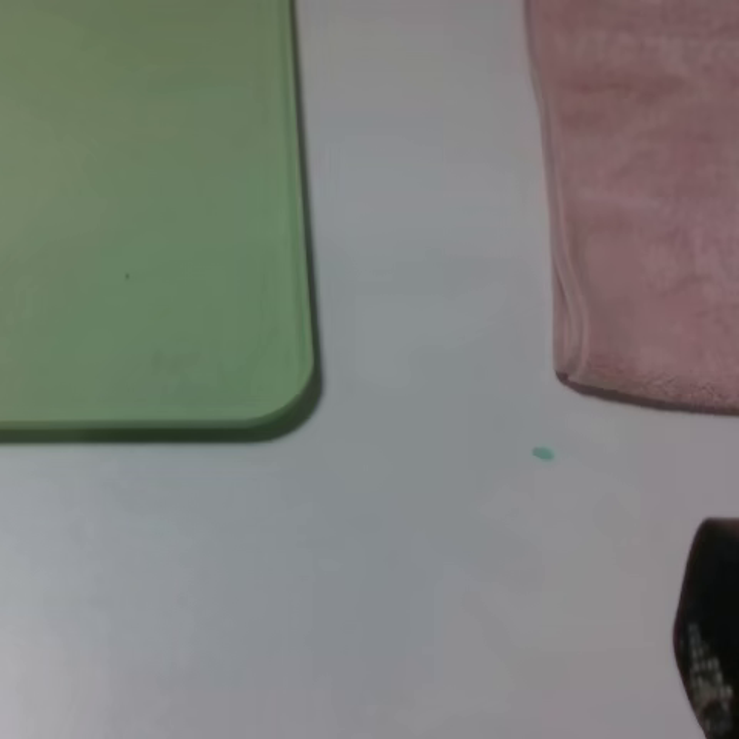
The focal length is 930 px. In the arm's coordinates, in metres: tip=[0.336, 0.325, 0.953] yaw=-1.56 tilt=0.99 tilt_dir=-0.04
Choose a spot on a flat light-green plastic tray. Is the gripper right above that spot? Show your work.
Flat light-green plastic tray: at (30, 231)
Spot straight below the gripper: below the image
Error right in the image ≈ -0.092 m
Error up in the image ≈ 0.268 m
Image right, in the arm's axes = (cos(yaw), sin(yaw)) = (cos(-1.56), sin(-1.56)) = (0.011, -1.000)
Image up, in the arm's axes = (-sin(yaw), cos(yaw)) = (1.000, 0.011)
Move = error right × image right + error up × image up = -0.092 × (0.011, -1.000) + 0.268 × (1.000, 0.011) = (0.267, 0.095) m
New position = tip + move = (0.336, 0.325) + (0.267, 0.095) = (0.603, 0.420) m
Length of the move = √(0.267² + 0.095²) = 0.283 m
Lined up (within 0.02 m)? 0.283 ≥ 0.02, so no
